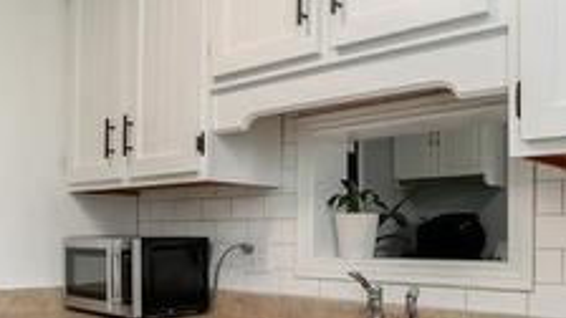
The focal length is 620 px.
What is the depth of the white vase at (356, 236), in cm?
189.6
